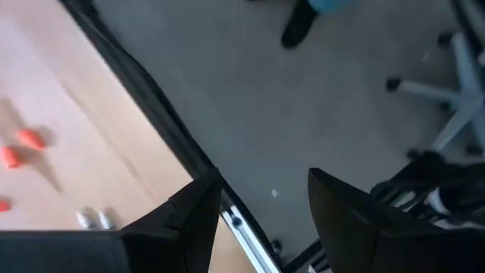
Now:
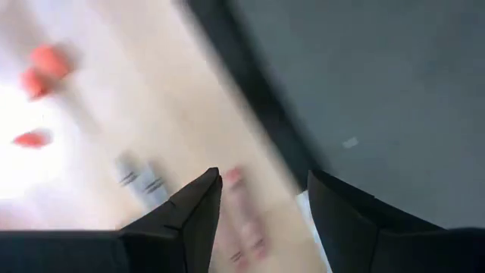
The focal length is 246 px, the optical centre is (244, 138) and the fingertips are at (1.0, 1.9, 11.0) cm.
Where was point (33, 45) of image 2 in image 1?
[16, 129]
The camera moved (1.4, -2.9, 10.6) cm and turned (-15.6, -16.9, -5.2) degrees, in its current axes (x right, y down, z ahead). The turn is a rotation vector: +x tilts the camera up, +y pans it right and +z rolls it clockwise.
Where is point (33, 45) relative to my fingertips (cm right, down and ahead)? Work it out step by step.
Same point in image 1: (16, 129)
Lens distortion: small
With the camera's turn undone = (16, 129) rotated by (15.6, 16.9, 5.2) degrees = (121, 52)
Disparity in x = 121 - 33 = 88 px
Pixels from centre = 121 - 244 = -123 px
Depth = (focal length · move right - pixels from centre · move ahead) / disparity = (246 · 1.4 - (-123) · 10.6) / 88 = (344.4 - (-1303.8)) / 88 = 1648.2 / 88 = 18.7 cm
Right of the camera ≈ -16.2 cm
Down from the camera ≈ -7.2 cm
From the fingertips = (right, down, depth) - fingertips = (-16.2, -7.2, 18.7) - (1.0, 1.9, 11.0) = (-17.2, -9.1, 7.7) cm
Is that point where the fingertips would close? no
